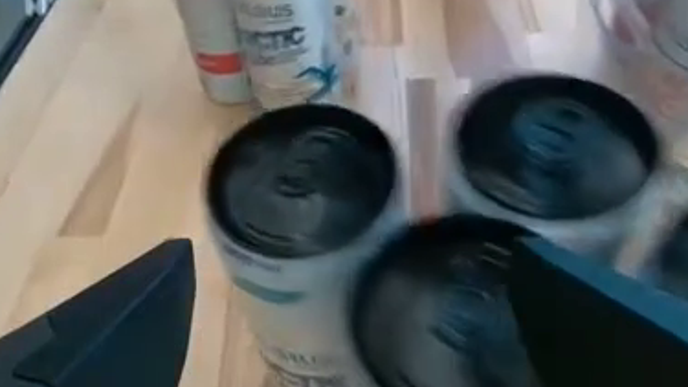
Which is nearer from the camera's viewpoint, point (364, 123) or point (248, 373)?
point (364, 123)

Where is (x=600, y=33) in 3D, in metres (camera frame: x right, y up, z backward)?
(0.179, 0.113, -0.424)

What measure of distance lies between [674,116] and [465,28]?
19.8 cm

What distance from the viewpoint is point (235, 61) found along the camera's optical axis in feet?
1.237

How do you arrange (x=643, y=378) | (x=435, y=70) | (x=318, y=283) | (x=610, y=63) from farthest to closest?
(x=435, y=70), (x=610, y=63), (x=318, y=283), (x=643, y=378)

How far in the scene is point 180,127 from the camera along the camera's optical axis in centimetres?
40.2

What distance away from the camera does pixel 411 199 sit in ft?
1.143

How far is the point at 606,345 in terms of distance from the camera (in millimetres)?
81

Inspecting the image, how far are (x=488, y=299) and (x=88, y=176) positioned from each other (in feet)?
1.033

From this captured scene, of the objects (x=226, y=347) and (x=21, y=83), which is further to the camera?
(x=21, y=83)

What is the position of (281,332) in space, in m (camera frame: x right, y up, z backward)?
(-0.018, -0.040, -0.174)

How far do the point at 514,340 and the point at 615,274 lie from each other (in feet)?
0.139

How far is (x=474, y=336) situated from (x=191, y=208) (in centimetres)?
25.6

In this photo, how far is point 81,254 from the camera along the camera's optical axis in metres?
0.340

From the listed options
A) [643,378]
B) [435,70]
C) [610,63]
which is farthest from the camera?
[435,70]

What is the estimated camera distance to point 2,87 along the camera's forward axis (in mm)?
447

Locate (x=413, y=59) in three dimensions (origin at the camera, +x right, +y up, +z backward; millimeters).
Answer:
(49, 97, -429)

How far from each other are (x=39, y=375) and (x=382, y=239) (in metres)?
0.101

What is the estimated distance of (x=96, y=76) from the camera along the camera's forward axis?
1.463 feet

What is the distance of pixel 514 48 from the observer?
0.427 m

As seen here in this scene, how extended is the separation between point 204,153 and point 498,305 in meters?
0.283

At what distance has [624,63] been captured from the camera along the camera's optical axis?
294 millimetres

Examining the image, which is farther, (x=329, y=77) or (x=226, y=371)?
(x=329, y=77)
